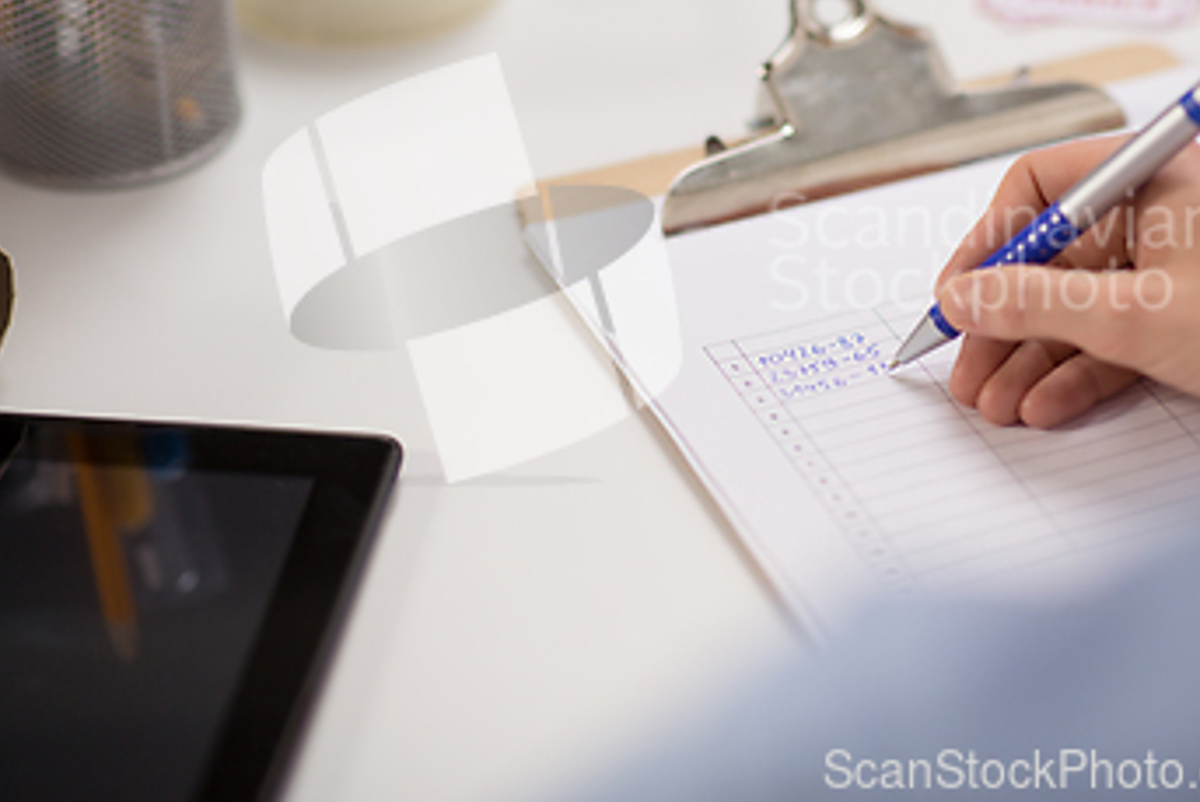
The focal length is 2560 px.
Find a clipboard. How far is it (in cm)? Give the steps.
Position in the image: (855, 120)
Opposite edges: (526, 204), (1163, 50)
Span in pixels = √((1163 − 526)² + (204 − 50)²) = 655 px
Actual span ≈ 20.2 cm
Depth = focal length × actual span ÷ span in pixels = 2560 × 20.2 ÷ 655 = 78.9 cm
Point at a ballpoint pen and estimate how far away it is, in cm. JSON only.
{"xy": [1110, 183], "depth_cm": 70.5}
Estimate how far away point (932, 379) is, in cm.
71.0
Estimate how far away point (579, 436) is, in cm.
70.5
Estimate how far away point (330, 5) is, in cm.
85.0
